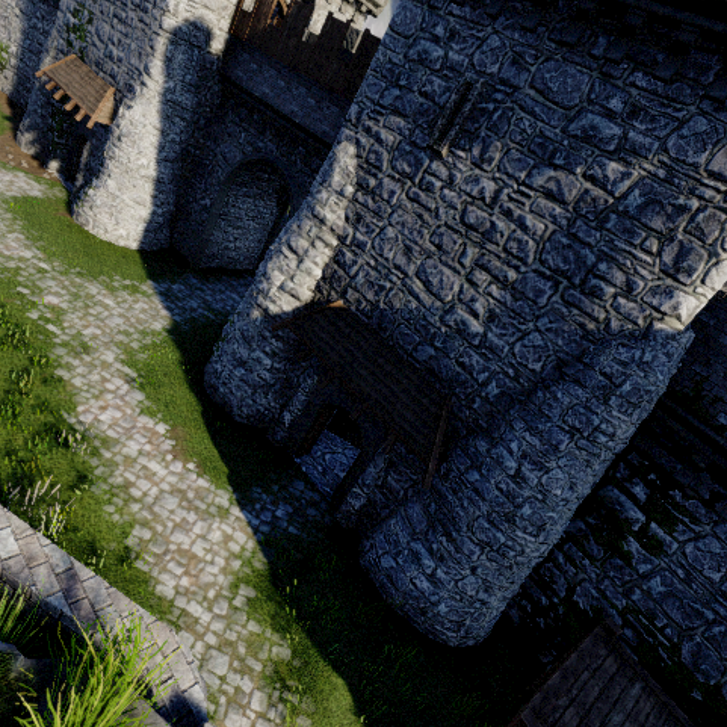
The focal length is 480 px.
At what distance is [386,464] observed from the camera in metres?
13.7

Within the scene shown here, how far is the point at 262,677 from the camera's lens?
10.2 m

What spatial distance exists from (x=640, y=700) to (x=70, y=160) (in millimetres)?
29235

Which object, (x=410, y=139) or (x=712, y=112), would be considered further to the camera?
(x=410, y=139)

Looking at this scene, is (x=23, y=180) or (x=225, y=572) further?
(x=23, y=180)

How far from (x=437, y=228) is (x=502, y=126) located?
271 cm

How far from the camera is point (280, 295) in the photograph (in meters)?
14.6

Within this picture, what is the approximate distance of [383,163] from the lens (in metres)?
12.6

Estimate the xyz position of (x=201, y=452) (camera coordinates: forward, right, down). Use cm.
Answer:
(1409, -468, 252)

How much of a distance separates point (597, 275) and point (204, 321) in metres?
14.9

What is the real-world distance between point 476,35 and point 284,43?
970 centimetres

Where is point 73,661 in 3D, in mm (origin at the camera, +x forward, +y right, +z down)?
(4337, -2512, 2548)

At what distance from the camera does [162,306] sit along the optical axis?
19.0 meters

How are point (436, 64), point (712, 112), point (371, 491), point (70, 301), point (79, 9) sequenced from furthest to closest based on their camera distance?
point (79, 9), point (70, 301), point (371, 491), point (436, 64), point (712, 112)

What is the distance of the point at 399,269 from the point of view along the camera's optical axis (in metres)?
12.7

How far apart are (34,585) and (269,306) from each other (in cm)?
1058

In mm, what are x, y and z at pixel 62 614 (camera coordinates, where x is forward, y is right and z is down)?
(4975, -3012, 2483)

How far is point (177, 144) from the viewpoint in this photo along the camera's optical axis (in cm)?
2047

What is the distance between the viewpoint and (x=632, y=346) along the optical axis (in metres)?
9.76

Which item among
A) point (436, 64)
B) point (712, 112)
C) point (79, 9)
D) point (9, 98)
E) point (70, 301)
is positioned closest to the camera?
point (712, 112)

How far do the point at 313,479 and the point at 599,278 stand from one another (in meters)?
10.0

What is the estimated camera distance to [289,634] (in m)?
11.0

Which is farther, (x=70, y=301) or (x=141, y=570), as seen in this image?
(x=70, y=301)
